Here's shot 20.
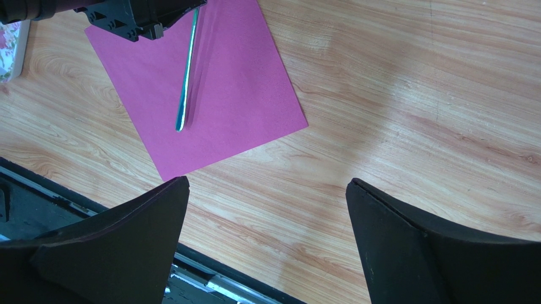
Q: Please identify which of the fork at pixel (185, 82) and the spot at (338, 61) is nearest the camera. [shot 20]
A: the spot at (338, 61)
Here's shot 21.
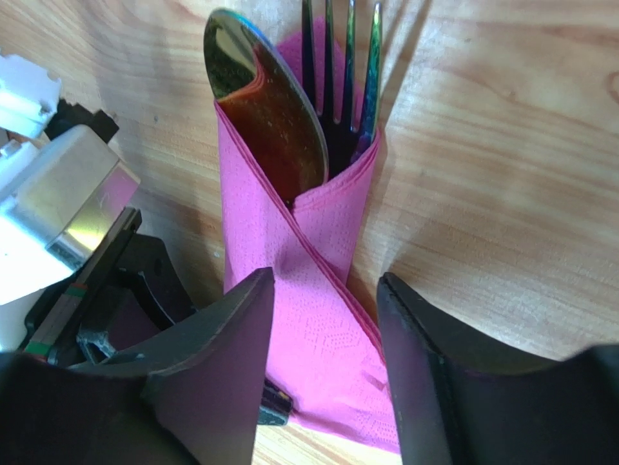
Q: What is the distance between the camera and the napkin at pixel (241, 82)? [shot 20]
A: 283 millimetres
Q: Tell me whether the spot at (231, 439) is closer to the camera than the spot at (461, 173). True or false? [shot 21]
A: true
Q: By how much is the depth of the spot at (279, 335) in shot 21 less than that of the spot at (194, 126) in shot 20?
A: 129 millimetres
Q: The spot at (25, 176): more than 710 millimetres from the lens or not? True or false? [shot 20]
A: false
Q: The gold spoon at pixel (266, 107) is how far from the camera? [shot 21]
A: 126 millimetres
